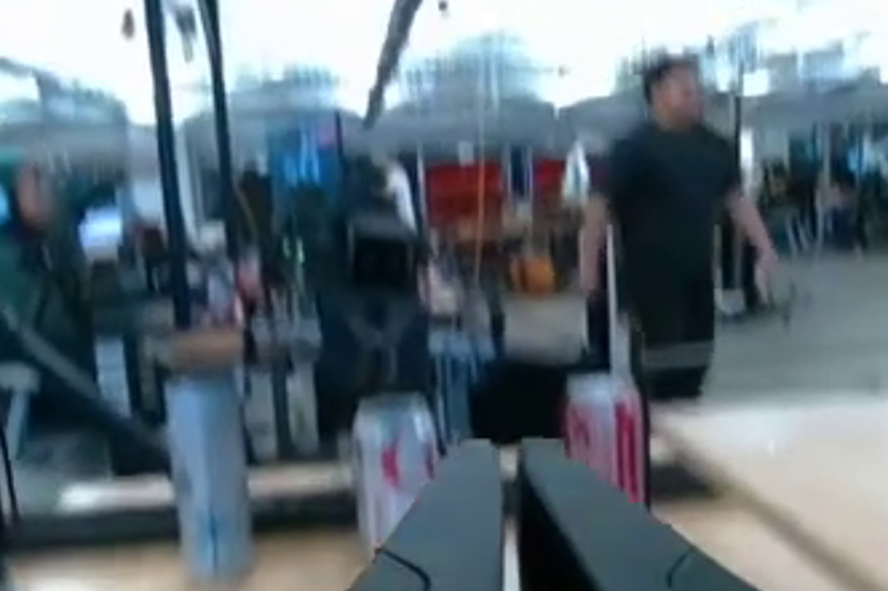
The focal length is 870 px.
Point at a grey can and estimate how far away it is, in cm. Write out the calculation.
Pixel: (204, 399)
Opposite edges: (201, 372), (218, 582)
Apparent size = √((218 − 201)² + (582 − 372)²) = 211 px
True size ≈ 16.6 cm
Depth = focal length × true size / apparent size = 870 × 16.6 / 211 = 68.4 cm
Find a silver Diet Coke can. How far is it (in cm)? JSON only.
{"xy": [394, 439], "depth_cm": 64.8}
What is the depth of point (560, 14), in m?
4.824
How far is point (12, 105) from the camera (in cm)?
399.0
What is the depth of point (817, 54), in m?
4.890
